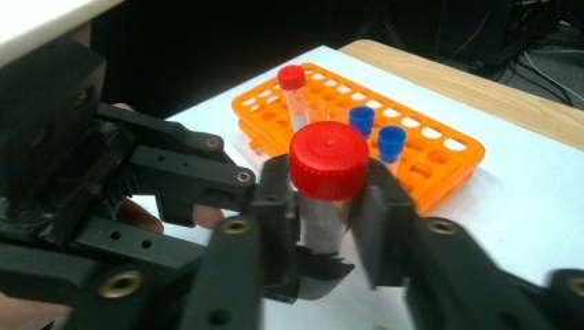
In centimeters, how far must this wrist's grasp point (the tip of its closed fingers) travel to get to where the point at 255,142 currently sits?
23.8

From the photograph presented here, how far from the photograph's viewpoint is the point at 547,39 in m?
1.565

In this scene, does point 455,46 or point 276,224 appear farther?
point 455,46

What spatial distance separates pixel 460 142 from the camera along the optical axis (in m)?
0.251

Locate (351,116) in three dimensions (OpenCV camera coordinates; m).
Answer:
(0.038, -0.030, 0.188)

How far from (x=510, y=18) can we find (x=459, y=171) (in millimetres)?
1473

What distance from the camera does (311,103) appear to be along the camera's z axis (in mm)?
329

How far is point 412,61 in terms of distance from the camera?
0.487 meters

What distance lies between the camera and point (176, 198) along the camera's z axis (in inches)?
5.15

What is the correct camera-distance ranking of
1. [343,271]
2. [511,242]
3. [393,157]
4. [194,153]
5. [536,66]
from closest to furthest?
[343,271]
[194,153]
[393,157]
[511,242]
[536,66]

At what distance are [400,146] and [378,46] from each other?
0.434m

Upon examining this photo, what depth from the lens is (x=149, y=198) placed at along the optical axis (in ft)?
1.068

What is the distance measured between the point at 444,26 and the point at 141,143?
1522mm

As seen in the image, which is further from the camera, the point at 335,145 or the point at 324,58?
the point at 324,58

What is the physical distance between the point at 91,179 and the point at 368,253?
9.7cm

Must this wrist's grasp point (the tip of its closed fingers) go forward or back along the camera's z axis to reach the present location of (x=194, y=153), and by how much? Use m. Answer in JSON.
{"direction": "forward", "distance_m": 0.021}

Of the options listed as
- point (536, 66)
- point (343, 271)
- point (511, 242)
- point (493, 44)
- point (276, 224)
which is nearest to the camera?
point (276, 224)

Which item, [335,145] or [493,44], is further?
[493,44]

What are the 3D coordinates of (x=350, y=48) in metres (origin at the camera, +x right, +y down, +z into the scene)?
(0.109, -0.213, 0.549)

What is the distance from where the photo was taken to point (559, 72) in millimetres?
1382

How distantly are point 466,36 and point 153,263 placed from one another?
5.215ft

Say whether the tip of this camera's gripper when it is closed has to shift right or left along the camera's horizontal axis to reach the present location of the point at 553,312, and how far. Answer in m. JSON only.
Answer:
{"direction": "right", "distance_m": 0.040}

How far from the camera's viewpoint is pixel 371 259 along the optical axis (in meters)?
0.081

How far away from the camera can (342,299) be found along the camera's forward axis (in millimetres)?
222

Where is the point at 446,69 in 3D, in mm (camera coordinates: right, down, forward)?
(236, -145, 452)

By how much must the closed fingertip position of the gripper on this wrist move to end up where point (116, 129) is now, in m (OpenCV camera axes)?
(-0.082, -0.021, 0.011)

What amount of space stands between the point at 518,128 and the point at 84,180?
380 millimetres
